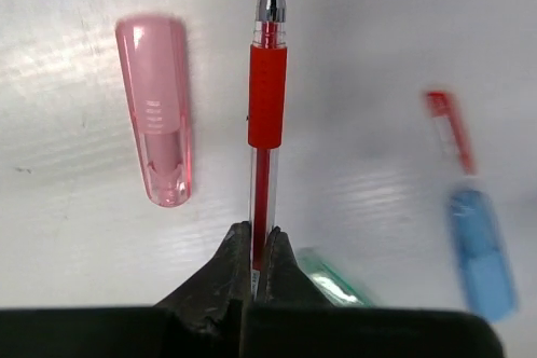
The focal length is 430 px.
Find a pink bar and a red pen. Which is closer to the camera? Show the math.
Pink bar: pixel (150, 38), depth ≈ 17.9 cm
Red pen: pixel (267, 51), depth ≈ 11.2 cm
Comparison: 11.2 < 17.9
Closer: red pen
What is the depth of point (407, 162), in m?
0.218
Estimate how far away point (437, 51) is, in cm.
20.2
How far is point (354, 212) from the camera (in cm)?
22.4
